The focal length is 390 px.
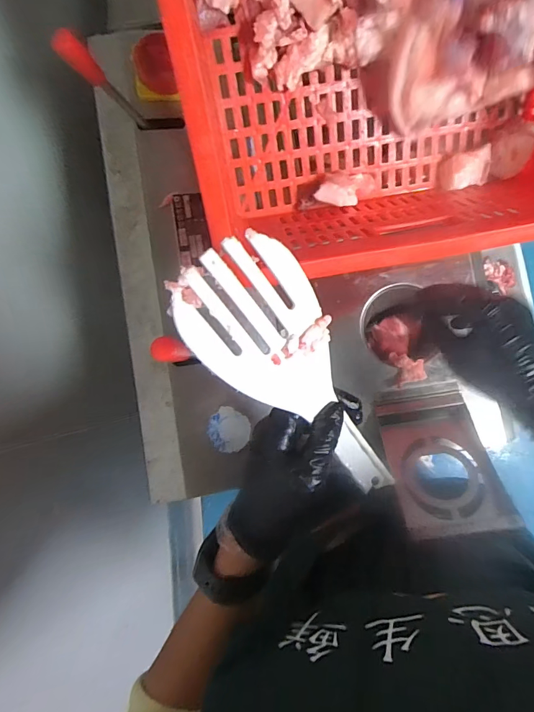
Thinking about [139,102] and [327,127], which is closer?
[327,127]

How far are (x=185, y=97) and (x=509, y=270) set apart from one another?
1.097m

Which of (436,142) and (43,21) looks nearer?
(436,142)

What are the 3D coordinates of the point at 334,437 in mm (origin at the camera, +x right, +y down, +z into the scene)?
(52, 61, 293)

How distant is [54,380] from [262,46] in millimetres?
581

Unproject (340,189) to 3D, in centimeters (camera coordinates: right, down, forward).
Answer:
(8.7, -19.4, 45.0)

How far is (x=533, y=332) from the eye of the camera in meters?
0.283

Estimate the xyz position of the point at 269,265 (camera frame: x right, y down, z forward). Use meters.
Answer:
(0.003, -0.059, 0.256)

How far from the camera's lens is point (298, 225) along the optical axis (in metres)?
0.444

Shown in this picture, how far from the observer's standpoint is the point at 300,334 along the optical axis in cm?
26.9

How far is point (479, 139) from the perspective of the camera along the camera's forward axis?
46.9cm

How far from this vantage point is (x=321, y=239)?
15.70 inches

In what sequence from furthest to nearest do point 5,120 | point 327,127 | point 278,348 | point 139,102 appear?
point 5,120, point 139,102, point 327,127, point 278,348

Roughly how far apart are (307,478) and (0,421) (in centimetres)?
49.3

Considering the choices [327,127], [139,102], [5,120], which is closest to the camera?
[327,127]

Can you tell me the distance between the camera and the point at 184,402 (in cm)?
49.6

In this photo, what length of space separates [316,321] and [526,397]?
171 millimetres

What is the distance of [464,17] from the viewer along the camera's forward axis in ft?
1.137

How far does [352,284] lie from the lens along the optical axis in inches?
20.53

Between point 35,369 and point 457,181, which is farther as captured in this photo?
point 35,369

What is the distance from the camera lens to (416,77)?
1.259ft

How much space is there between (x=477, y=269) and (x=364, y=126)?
231 millimetres

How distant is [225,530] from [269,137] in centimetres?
41.2
